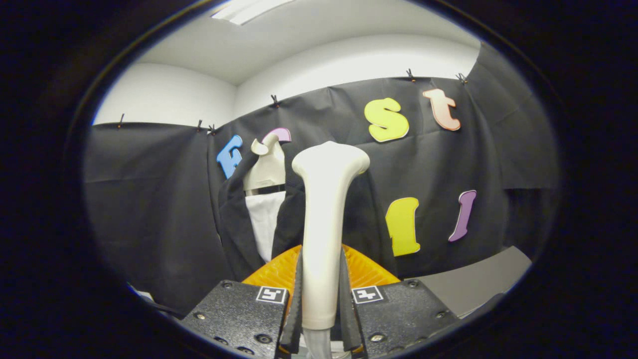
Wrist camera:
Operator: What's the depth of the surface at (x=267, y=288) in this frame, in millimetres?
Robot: ~63 millimetres
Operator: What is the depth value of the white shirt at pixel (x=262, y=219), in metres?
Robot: ~0.306 metres
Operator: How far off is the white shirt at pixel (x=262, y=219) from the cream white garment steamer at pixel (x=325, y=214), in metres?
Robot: ~0.227 metres
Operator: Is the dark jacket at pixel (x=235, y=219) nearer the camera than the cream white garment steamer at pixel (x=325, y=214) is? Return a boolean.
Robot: False
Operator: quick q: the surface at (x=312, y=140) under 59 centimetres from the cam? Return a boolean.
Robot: False
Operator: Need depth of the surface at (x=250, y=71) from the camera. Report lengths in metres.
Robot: ~1.528 metres
